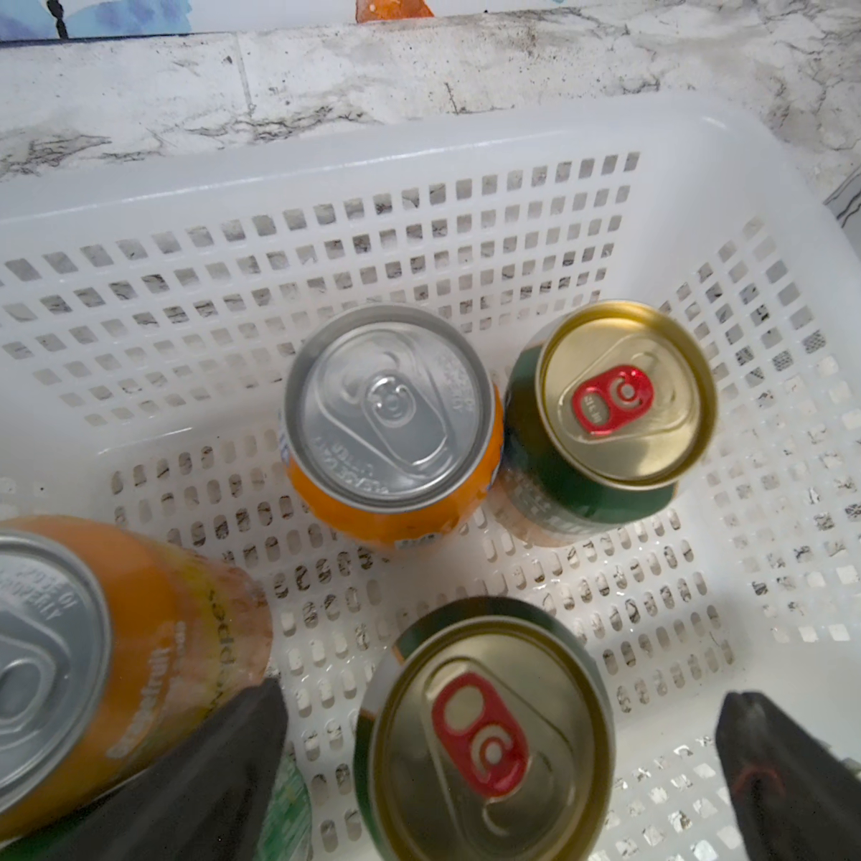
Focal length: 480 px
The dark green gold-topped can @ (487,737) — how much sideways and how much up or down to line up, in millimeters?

left: 3 millimetres / down: 17 millimetres

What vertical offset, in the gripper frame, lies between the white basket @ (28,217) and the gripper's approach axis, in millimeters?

up: 78 millimetres

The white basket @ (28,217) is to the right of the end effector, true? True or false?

false

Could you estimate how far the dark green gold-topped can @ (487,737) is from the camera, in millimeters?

approximately 108 millimetres

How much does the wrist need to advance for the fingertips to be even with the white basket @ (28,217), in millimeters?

approximately 94 millimetres

